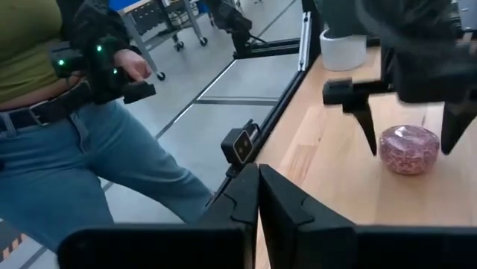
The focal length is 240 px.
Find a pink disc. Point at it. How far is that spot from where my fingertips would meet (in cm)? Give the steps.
Where the fingertips would meet: pixel (261, 175), depth ≈ 10.9 cm
Pink disc: pixel (408, 141), depth ≈ 29.5 cm
Forward = object depth − fingertip depth = 29.5 − 10.9 = 18.6 cm
Right of the fingertips ≈ 19.9 cm
Down from the fingertips ≈ -0.9 cm
Distance = √(forward² + right² + down²) = √(18.6² + 19.9² + (-0.9)²) = 27.3 cm
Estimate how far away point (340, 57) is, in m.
0.534
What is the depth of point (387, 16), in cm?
18.6
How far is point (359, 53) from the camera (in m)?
0.528
